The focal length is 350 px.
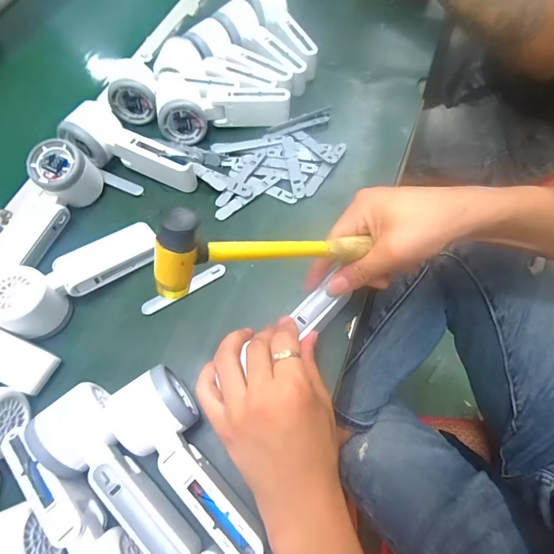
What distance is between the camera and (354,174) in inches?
17.38

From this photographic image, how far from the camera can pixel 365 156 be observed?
45.4cm

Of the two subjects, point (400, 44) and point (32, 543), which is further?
point (400, 44)

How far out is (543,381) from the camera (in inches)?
15.19

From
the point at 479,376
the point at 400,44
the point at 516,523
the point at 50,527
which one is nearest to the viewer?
the point at 50,527

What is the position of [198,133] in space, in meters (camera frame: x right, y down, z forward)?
(-0.100, -0.181, 0.467)

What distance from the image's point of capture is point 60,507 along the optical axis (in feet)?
0.808

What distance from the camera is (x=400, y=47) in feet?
1.834

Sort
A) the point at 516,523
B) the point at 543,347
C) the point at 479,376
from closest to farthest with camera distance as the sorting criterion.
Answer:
1. the point at 516,523
2. the point at 543,347
3. the point at 479,376

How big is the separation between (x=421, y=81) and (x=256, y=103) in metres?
0.247

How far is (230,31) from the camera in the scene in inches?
20.19

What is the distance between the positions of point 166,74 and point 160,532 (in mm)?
509

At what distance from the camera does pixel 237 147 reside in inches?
18.50

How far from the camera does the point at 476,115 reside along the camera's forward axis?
68.4cm

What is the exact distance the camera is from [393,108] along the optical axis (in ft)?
1.614

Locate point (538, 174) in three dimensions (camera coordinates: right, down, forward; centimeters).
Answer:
(51.4, -19.7, 68.3)

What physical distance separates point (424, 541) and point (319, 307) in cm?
30.7

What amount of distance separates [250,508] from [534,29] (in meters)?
0.631

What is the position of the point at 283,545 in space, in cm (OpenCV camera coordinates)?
(0.4, 17.4, 20.8)

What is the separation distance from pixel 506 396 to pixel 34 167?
2.004ft

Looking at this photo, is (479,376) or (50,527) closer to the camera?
(50,527)

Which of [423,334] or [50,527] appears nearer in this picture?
[50,527]

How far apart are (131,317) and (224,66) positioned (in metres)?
0.350
